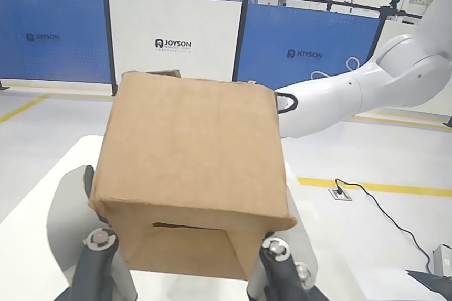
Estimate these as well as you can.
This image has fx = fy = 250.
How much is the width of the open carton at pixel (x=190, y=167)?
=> Around 77 mm across.
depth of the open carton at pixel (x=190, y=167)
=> Depth: 103 mm.
